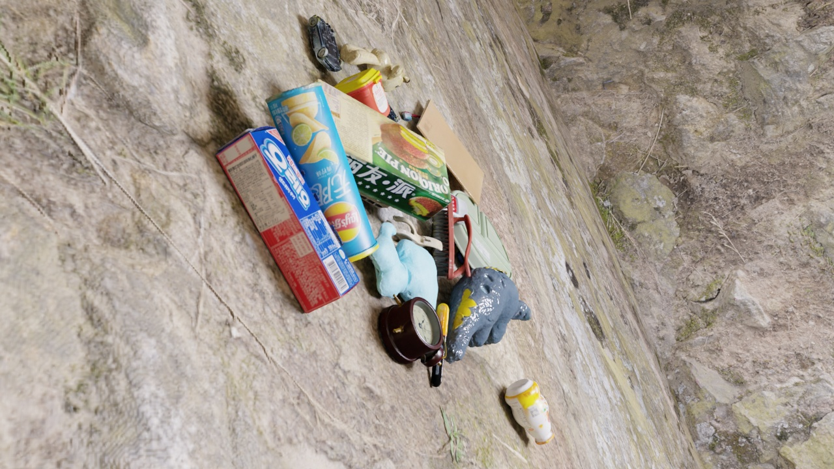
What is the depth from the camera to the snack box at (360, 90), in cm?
94.9
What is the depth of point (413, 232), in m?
0.920
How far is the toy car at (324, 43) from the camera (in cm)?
96.7
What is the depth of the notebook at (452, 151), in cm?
125.8
